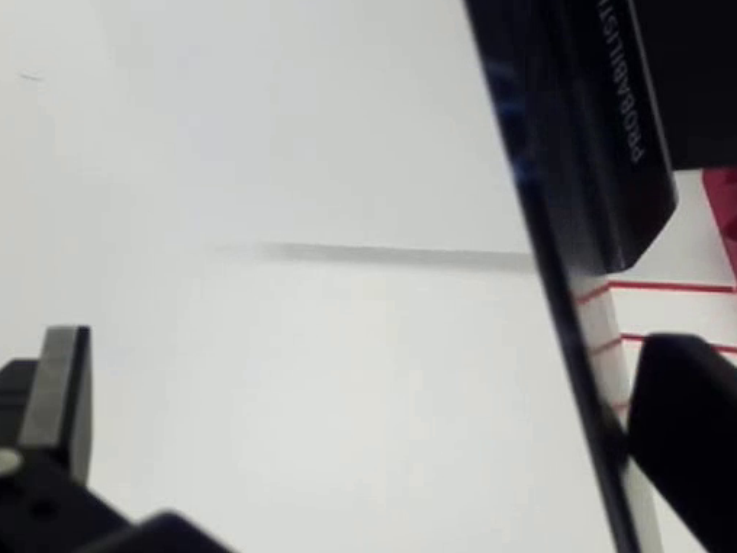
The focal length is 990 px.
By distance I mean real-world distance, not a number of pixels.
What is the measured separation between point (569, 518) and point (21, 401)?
40.5 cm

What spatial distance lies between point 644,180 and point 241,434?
342mm

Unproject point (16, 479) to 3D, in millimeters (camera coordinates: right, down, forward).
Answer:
(-39, 23, 107)

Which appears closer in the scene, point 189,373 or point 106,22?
point 106,22

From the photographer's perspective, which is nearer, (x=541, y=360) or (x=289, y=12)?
(x=289, y=12)

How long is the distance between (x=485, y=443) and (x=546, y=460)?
0.030 metres

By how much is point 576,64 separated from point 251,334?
0.963 ft

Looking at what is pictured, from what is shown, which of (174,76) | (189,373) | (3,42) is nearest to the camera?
(174,76)

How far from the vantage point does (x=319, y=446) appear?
577 millimetres

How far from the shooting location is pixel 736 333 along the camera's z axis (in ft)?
1.302

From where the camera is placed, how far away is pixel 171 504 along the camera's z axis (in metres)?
0.715

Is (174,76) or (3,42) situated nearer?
(174,76)

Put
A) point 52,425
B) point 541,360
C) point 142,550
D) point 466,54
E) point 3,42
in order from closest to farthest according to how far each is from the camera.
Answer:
point 142,550 → point 52,425 → point 466,54 → point 541,360 → point 3,42

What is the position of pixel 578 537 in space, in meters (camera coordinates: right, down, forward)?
(0.094, 0.122, 0.503)

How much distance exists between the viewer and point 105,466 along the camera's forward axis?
739 mm

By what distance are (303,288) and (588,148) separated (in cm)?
22.5

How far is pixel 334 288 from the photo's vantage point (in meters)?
0.497

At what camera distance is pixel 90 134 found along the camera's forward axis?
533 mm

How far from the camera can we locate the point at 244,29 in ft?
1.198

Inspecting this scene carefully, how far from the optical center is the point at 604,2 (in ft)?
1.041

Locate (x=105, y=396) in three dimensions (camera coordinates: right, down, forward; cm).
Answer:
(-18.4, 8.5, 68.1)

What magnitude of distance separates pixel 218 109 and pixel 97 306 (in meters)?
0.270

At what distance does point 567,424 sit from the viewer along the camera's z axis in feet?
1.528
